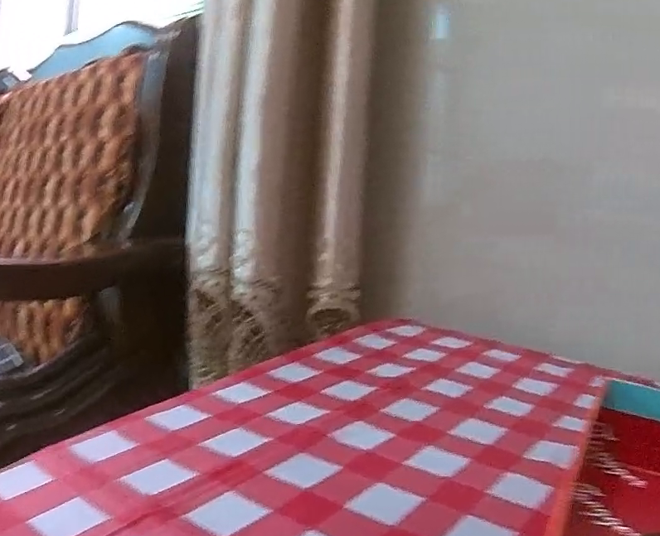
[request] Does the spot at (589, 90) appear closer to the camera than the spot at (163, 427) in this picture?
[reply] No
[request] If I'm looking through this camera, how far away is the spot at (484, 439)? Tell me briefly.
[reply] 393 millimeters, roughly.
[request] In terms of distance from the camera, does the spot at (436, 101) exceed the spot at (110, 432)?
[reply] Yes
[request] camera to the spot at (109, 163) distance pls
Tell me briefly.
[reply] 799 millimeters.
